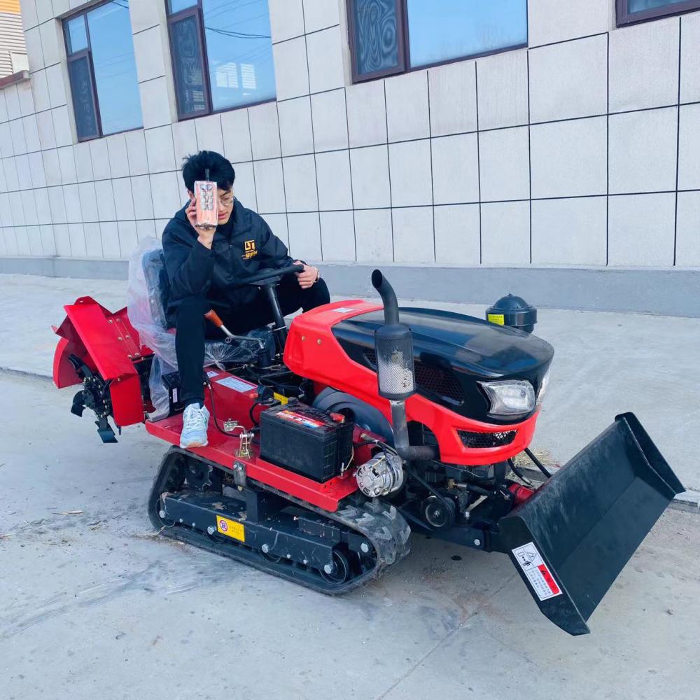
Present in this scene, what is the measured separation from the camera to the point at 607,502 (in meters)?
2.89

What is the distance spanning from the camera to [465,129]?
7262 millimetres

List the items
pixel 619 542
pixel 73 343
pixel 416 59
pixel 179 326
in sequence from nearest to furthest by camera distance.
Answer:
pixel 619 542
pixel 179 326
pixel 73 343
pixel 416 59

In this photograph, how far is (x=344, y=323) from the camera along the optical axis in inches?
118

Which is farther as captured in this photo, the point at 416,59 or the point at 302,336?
the point at 416,59

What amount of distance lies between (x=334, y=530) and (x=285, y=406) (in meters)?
0.55

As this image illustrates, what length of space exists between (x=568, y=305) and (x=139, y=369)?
4332mm

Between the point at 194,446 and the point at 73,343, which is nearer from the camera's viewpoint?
the point at 194,446

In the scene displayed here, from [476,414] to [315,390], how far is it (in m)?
0.96

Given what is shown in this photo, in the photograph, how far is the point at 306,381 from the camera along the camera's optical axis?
3.38 meters

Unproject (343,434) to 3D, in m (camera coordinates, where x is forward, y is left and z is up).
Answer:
(2.88, 0.03, -0.33)

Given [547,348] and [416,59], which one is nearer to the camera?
[547,348]

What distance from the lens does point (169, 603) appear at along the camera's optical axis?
2.93m

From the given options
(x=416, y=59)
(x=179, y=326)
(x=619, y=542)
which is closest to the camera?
(x=619, y=542)

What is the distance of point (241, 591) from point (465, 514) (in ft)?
3.17

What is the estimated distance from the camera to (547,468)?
12.9 feet

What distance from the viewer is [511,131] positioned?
694cm

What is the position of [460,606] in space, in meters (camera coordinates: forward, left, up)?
(2.85, -0.43, -0.99)

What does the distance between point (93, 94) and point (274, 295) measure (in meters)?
9.92

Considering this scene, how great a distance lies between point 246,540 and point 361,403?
78cm

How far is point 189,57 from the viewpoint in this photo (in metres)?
10.0

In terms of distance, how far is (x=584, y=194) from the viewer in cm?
658

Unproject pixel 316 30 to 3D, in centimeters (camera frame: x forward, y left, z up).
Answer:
(820, 38, 354)
